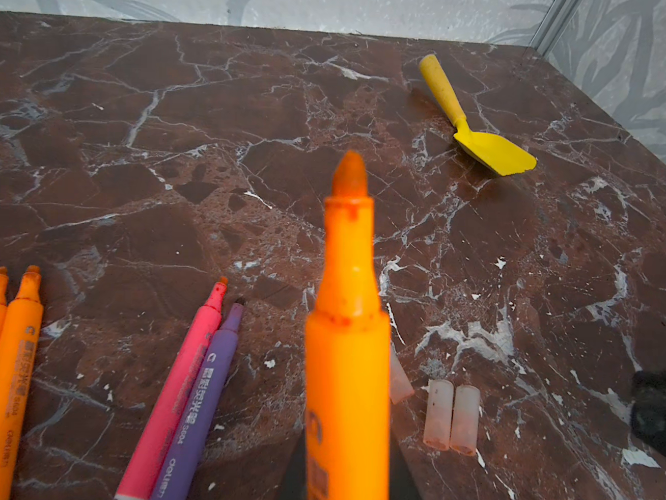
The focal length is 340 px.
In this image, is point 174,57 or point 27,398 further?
point 174,57

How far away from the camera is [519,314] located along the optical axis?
0.276m

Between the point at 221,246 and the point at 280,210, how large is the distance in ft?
0.188

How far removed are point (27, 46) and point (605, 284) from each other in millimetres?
595

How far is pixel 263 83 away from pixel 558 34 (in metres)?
0.636

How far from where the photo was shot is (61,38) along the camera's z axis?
36.3cm

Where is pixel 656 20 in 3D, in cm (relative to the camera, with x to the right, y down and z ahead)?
(52.2, -34.6, 52.9)

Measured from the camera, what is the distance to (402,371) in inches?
8.61

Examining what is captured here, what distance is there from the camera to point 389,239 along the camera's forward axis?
0.295 metres

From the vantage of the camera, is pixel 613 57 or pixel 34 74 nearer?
pixel 34 74

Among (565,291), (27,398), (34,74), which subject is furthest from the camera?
(34,74)

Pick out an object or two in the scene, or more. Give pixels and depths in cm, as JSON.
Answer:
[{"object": "cap", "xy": [400, 382], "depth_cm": 21.5}]

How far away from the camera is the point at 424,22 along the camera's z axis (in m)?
0.582

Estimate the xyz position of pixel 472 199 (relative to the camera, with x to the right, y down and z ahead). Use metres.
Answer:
(0.146, -0.049, 0.350)

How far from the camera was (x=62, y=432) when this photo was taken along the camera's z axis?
0.179 meters

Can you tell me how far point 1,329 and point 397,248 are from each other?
0.835 ft

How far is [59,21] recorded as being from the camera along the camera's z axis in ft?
1.246

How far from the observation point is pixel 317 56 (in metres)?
0.450
